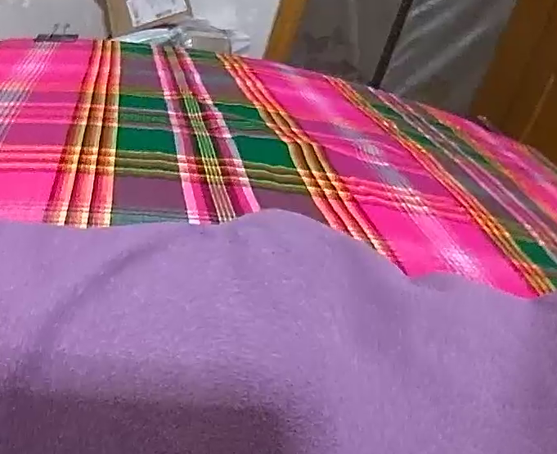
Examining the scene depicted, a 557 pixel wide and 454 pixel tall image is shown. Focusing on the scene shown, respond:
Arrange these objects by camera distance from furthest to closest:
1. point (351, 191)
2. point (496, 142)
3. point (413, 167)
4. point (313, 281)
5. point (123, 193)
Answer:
point (496, 142)
point (413, 167)
point (351, 191)
point (123, 193)
point (313, 281)

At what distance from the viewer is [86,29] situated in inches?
48.68

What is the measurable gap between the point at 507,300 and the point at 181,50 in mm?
485

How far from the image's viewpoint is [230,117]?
15.01 inches

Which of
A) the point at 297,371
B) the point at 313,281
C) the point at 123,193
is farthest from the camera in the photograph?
the point at 123,193

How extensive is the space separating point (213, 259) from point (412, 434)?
96mm

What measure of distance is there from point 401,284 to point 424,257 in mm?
74

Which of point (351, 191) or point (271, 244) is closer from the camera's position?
point (271, 244)

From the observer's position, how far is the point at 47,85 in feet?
1.243

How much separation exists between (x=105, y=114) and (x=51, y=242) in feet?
0.614

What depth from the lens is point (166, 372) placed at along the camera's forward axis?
13.9 cm

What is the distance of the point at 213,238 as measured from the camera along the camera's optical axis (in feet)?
0.665

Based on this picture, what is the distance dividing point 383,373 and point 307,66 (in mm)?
1641

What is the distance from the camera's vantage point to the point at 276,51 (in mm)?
1369

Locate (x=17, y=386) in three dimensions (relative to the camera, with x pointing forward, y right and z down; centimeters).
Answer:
(12.0, -7.2, 3.9)

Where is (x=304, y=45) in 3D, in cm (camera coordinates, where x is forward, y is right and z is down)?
(163.7, 8.4, -62.2)

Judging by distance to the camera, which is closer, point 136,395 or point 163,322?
point 136,395

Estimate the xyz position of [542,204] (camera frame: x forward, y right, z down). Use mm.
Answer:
(462, 262, -37)

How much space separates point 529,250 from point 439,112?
1.249 ft

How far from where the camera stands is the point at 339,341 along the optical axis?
168mm

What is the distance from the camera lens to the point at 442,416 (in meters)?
0.154

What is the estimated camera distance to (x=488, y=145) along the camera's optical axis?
607mm

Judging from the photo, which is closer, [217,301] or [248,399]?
[248,399]
